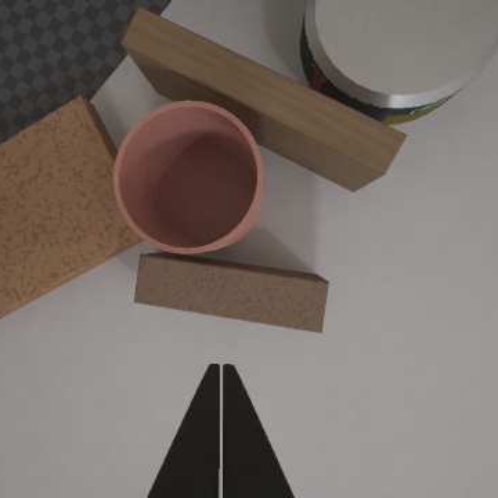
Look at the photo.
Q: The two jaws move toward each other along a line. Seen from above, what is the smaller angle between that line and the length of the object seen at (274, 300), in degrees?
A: 8
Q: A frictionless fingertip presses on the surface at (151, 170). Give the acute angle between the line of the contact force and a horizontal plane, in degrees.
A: 1
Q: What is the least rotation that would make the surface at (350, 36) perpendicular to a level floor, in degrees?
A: 90
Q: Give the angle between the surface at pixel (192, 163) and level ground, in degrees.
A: 0
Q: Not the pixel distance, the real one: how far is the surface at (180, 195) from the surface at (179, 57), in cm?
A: 7
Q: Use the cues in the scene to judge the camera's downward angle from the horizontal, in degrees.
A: 87
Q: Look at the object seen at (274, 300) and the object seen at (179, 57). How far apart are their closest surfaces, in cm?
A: 5
